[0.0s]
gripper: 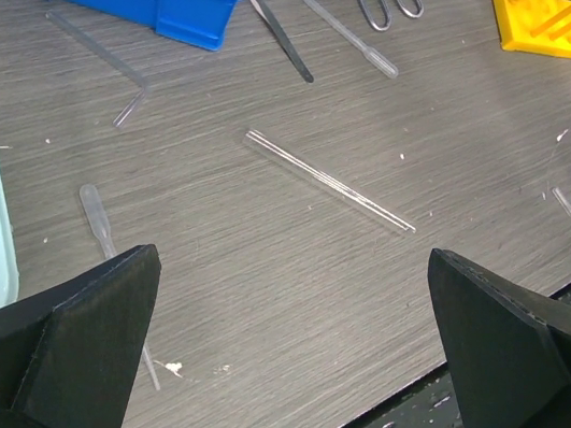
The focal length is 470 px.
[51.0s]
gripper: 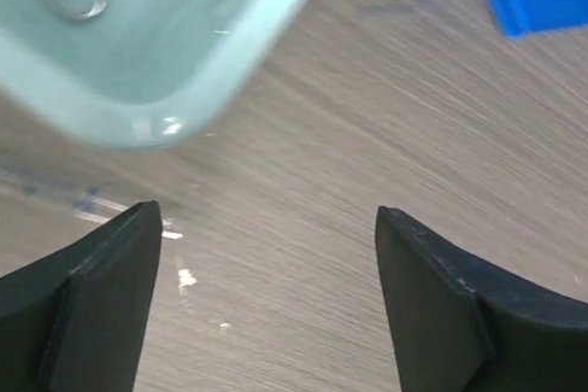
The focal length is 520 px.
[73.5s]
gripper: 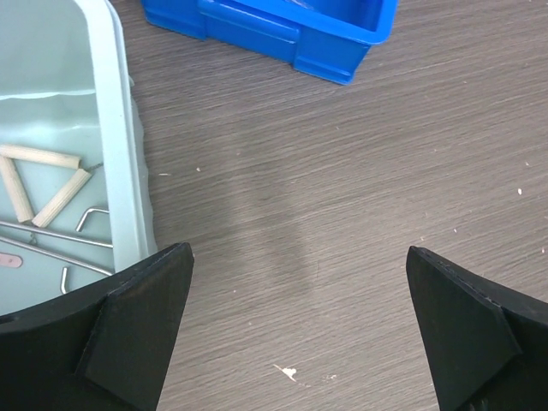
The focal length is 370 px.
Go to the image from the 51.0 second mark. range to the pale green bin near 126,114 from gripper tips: 0.05 m.
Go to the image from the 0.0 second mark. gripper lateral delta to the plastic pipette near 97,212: Left: 0.14 m.
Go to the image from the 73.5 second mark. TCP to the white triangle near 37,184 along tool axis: 0.12 m.
